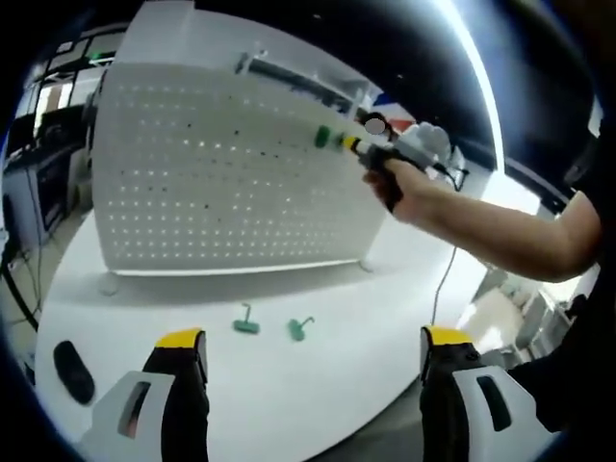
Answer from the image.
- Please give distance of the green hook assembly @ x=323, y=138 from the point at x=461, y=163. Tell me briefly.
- I'd say 224.3 centimetres.
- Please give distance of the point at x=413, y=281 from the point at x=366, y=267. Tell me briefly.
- I'd say 20.1 centimetres.
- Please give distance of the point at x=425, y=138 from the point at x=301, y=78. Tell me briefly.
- I'd say 240.8 centimetres.
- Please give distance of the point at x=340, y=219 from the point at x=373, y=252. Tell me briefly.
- I'd say 33.3 centimetres.
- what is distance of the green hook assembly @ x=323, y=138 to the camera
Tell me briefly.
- About 35.1 centimetres from the camera.
